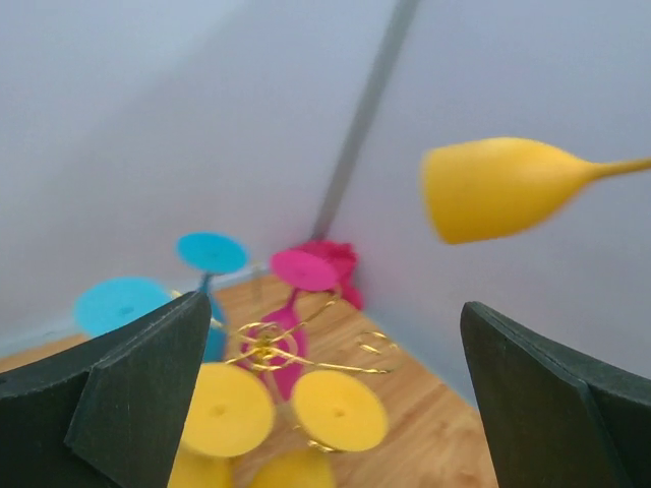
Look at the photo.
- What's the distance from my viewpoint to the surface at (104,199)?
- Maybe 0.667 m.
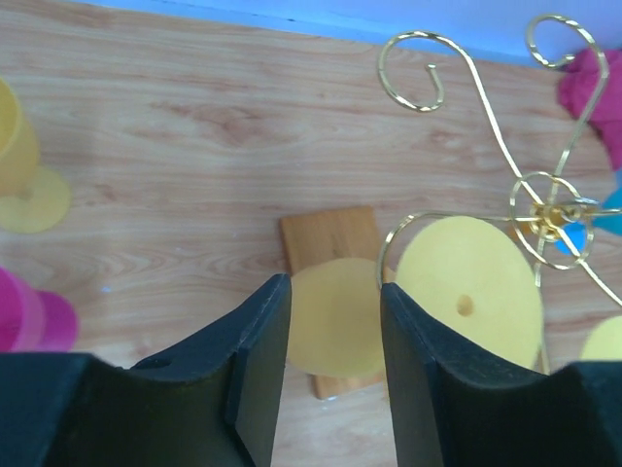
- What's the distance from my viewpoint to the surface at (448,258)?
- Maybe 0.169 m.
